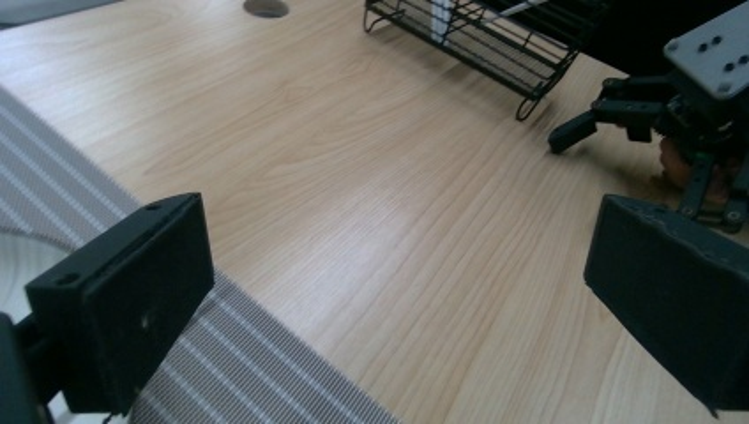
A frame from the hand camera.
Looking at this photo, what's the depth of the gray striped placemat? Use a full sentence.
The distance between the camera and the gray striped placemat comes out to 18.9 cm.
